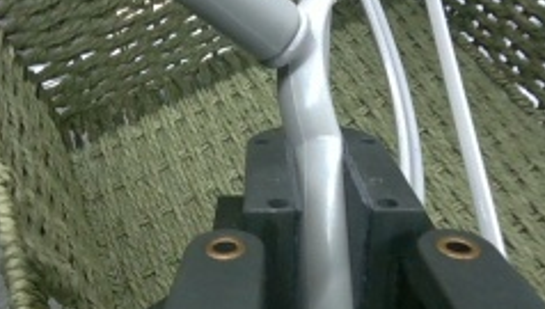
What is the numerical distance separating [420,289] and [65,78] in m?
0.25

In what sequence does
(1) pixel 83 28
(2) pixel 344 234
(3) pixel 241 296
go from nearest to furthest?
(3) pixel 241 296, (2) pixel 344 234, (1) pixel 83 28

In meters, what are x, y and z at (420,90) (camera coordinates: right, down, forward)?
(0.088, -0.038, 0.294)

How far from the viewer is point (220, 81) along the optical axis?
1.019ft

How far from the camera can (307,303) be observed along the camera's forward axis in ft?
0.27

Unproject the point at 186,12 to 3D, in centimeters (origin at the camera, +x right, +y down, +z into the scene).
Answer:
(-4.9, -8.1, 27.9)

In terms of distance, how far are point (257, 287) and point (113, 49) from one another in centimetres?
24.0

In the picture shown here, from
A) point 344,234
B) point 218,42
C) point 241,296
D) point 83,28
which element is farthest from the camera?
point 218,42

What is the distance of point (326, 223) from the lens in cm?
8.7

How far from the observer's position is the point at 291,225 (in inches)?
3.13

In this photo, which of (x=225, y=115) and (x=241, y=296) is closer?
(x=241, y=296)

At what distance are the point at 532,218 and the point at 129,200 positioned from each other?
0.21 meters

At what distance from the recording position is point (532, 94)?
277 mm

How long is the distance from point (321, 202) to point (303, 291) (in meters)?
0.02

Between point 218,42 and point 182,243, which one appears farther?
point 218,42

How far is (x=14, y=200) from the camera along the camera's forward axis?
6.06 inches

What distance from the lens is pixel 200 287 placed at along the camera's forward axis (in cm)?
6.4

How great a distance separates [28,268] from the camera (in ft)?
0.48

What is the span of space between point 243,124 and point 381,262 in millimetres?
217

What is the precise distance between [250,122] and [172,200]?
0.211ft

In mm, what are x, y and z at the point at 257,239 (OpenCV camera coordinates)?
(-2, 13, 74)

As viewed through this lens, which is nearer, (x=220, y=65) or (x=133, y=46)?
(x=133, y=46)

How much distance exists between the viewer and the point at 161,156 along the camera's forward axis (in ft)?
0.94
